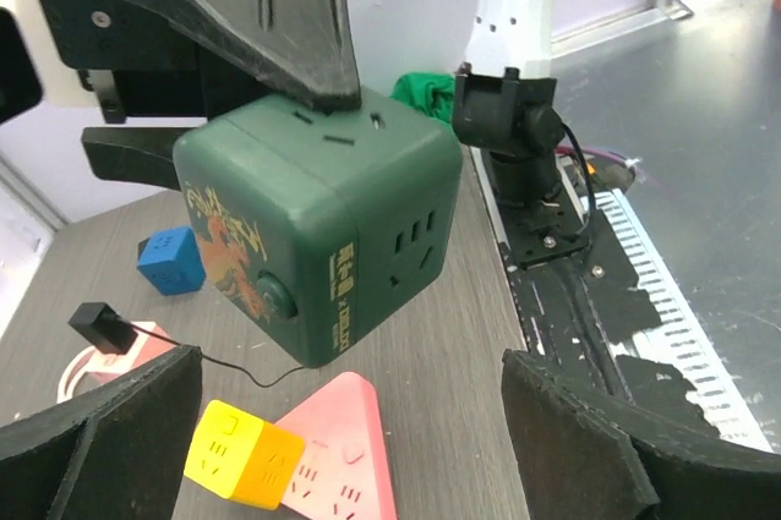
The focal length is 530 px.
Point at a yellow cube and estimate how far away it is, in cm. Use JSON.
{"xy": [246, 453], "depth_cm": 37.3}
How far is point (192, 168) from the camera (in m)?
0.13
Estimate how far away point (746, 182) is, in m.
0.48
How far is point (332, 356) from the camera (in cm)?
14.9
